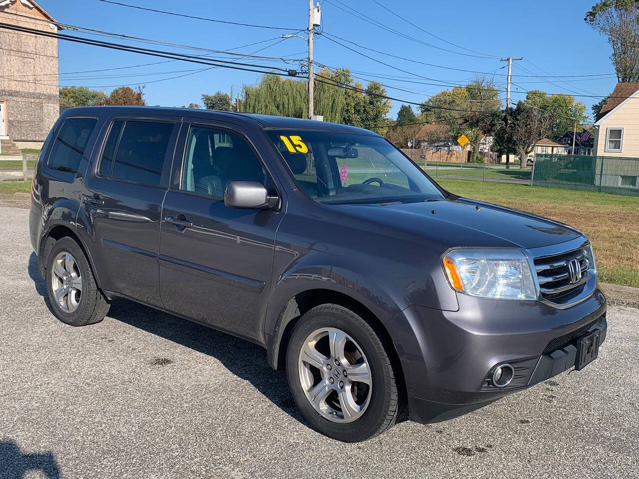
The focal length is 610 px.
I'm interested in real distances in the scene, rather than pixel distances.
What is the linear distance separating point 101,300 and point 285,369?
2326mm

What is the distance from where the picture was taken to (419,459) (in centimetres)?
339

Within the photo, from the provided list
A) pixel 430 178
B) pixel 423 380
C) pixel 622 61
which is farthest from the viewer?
pixel 622 61

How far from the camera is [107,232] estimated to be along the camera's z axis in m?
4.97

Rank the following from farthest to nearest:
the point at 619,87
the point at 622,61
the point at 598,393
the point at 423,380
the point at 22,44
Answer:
the point at 622,61, the point at 22,44, the point at 619,87, the point at 598,393, the point at 423,380

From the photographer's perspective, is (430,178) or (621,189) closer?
(430,178)

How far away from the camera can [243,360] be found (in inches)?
192

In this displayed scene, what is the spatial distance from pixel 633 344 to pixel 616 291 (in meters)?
2.25

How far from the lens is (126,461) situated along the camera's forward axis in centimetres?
330

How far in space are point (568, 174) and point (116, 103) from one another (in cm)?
4198

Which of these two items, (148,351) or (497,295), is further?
(148,351)

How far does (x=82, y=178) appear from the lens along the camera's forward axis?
5.28m

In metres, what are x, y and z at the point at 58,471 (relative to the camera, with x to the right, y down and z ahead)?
(-1.36, 1.21, 3.17)

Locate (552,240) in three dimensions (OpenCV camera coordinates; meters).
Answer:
(1.38, 0.01, 3.63)

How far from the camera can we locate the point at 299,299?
377cm

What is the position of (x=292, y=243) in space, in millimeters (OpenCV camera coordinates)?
(-167, 26, 3742)

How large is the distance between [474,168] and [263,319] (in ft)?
196

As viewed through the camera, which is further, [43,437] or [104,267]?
[104,267]

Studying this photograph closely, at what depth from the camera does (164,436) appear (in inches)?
141

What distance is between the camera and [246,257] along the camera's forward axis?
3975mm

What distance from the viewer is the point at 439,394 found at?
317 cm

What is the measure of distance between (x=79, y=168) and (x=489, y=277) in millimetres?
3794

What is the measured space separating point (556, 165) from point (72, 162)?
29.5 metres
